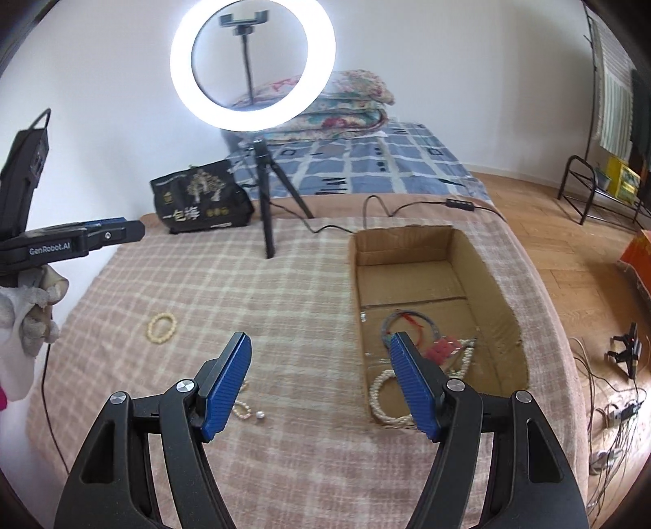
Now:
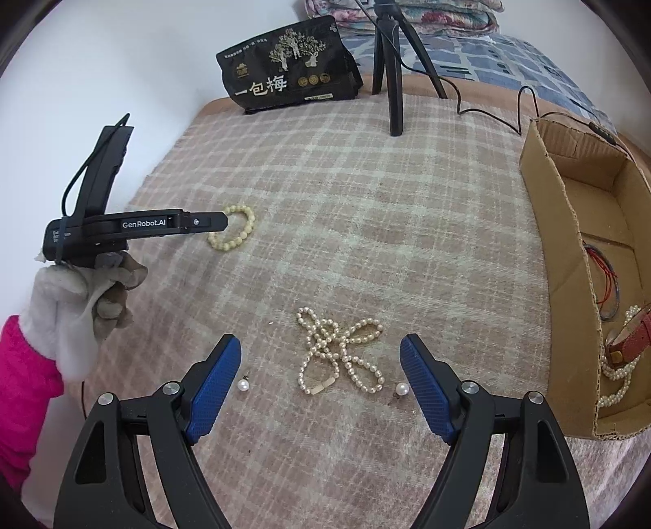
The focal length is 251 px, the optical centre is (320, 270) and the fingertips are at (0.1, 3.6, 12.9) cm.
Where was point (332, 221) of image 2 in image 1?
[221, 324]
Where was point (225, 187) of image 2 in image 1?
[156, 298]
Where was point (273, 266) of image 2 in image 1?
[188, 352]
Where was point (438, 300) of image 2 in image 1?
[280, 365]
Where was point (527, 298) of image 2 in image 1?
[341, 356]
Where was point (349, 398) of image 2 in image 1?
[233, 423]
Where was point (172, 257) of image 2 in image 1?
[123, 346]
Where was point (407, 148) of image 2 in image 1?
[271, 269]
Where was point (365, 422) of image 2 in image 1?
[244, 436]
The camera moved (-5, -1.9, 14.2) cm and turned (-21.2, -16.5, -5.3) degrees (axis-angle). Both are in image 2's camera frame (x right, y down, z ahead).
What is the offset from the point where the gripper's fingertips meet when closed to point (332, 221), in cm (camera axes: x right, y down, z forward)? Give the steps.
Same point in image 1: (221, 324)
Lens distortion: too large to triangulate
Depth by eye ≈ 21.8 cm
Right of the camera = (x - centre x) · depth / focal length = (332 - 320) · 21.8 / 251 = 1.0 cm
Down from the camera = (y - centre y) · depth / focal length = (221 - 270) · 21.8 / 251 = -4.3 cm
Offset = (right, down, depth) - fingertips = (1.0, -4.3, 21.8) - (0.1, 3.6, 12.9) = (0.9, -7.9, 8.9) cm
If I closed now, would that point be between the fingertips? no
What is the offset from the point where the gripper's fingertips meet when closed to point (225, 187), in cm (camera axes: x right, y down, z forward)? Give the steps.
Same point in image 1: (156, 298)
Lens distortion: too large to triangulate
Depth by eye ≈ 29.4 cm
Right of the camera ≈ -12.2 cm
Down from the camera ≈ -10.7 cm
Offset = (right, down, depth) - fingertips = (-12.2, -10.7, 29.4) - (0.1, 3.6, 12.9) = (-12.3, -14.3, 16.5) cm
If I closed now, would that point be between the fingertips? no
